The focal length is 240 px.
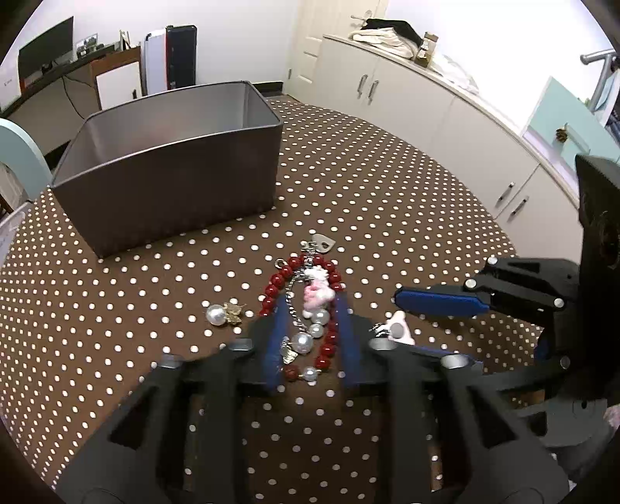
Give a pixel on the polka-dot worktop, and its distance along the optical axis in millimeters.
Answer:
(387, 186), 214 millimeters

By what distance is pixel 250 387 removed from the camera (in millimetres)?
64

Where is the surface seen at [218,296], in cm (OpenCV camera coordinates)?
(-5.2, 3.1, 12.4)

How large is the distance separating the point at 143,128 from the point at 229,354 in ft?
0.60

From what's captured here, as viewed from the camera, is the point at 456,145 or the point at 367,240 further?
the point at 456,145

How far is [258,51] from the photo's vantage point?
1.61m

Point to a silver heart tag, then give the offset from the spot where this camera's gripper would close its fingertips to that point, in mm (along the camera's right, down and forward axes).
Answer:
(323, 243), offset (8, -33, 29)

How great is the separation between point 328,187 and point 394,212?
0.195 ft

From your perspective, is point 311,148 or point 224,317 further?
point 311,148

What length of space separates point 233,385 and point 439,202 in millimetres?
237

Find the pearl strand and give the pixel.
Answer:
[313, 330]

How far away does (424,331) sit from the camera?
0.437 ft

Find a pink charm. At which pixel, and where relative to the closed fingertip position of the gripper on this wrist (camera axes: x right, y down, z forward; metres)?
(317, 297), offset (0.003, -0.004, -0.004)

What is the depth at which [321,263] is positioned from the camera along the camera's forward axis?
0.14 m

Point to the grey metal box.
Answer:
(170, 171)

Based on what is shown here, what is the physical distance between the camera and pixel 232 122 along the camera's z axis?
18.5 cm

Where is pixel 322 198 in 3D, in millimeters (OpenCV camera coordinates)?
(9, -33, 186)

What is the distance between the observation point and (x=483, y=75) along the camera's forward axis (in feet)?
2.39

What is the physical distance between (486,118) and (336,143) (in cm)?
69.6

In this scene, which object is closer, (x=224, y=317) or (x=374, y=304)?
(x=224, y=317)

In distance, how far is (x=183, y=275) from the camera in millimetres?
126

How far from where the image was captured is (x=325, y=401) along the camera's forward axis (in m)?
0.10

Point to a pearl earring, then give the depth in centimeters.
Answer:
(221, 314), 11.5 centimeters
